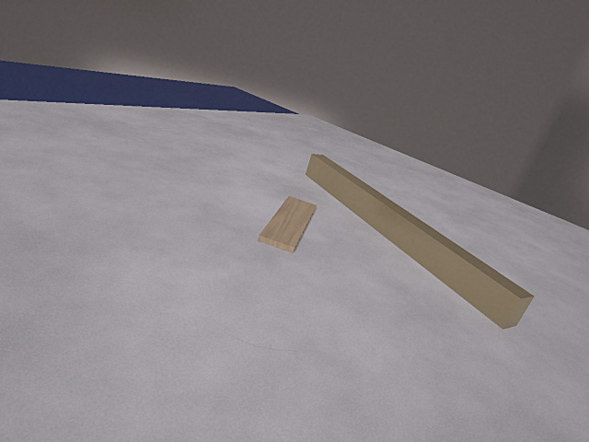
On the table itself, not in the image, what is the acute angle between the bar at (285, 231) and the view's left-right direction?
77°
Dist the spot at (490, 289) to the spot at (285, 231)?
12.6 cm
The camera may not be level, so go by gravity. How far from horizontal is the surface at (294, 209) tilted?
0°
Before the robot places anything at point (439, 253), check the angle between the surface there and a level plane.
90°
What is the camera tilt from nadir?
67°
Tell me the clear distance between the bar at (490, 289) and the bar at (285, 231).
3.7 cm
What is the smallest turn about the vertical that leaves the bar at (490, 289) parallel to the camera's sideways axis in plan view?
60°
